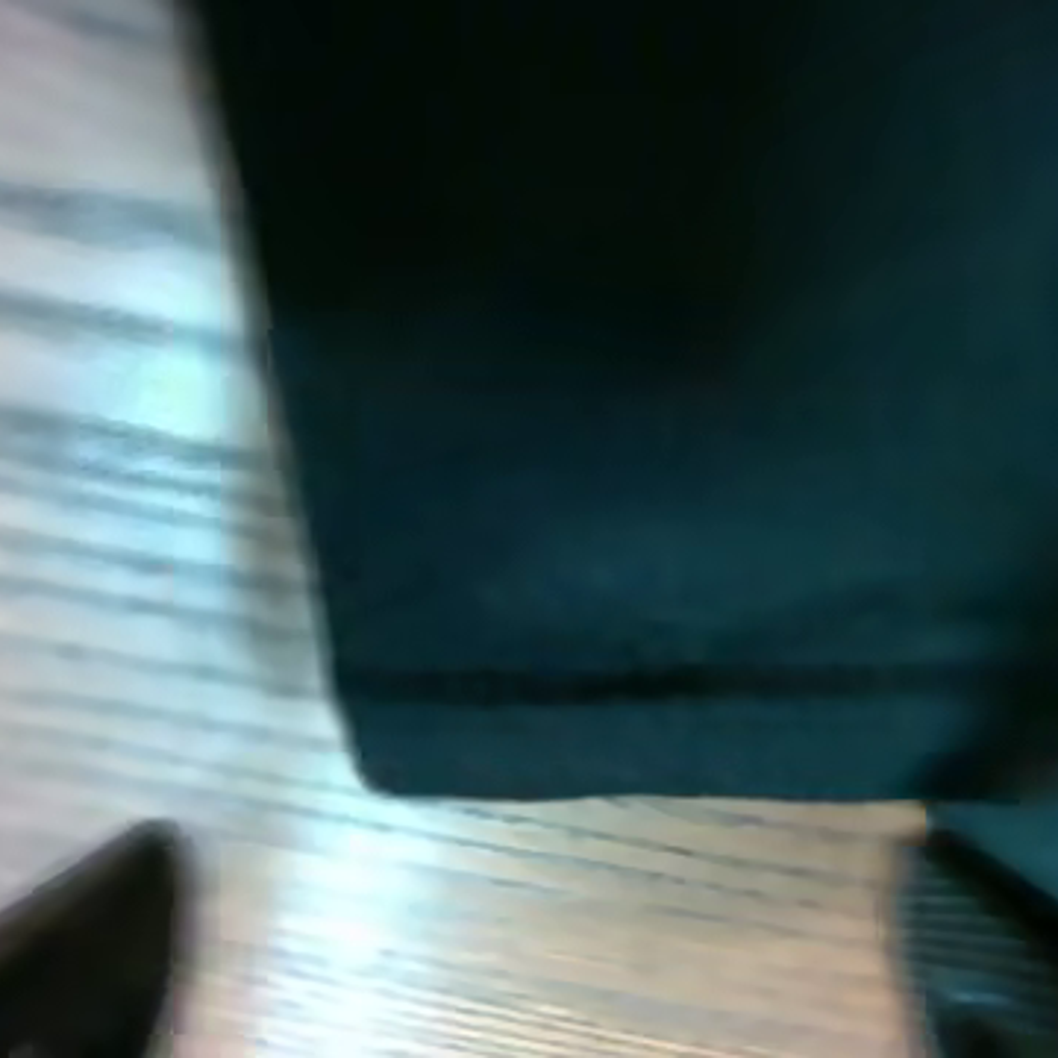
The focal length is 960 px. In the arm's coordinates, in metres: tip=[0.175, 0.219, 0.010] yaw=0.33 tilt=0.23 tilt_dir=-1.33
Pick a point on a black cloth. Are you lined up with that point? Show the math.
Black cloth: at (880, 342)
Spot straight below the gripper: (543, 754)
Offset right in the picture ≈ 0.026 m
Offset up in the picture ≈ 0.051 m
Picture right, in the arm's axes = (cos(yaw), sin(yaw)) = (cos(0.33), sin(0.33)) = (0.946, 0.324)
Picture up, in the arm's axes = (-sin(yaw), cos(yaw)) = (-0.324, 0.946)
Move = offset right * picture right + offset up * picture up = 0.026 * (0.946, 0.324) + 0.051 * (-0.324, 0.946) = (0.008, 0.057) m
Goal = tip + move = (0.175, 0.219) + (0.008, 0.057) = (0.183, 0.276) m
Distance to move = sqrt(0.008^2 + 0.057^2) = 0.058 m
Lined up (within 0.02 m)? 0.058 >= 0.02, so no
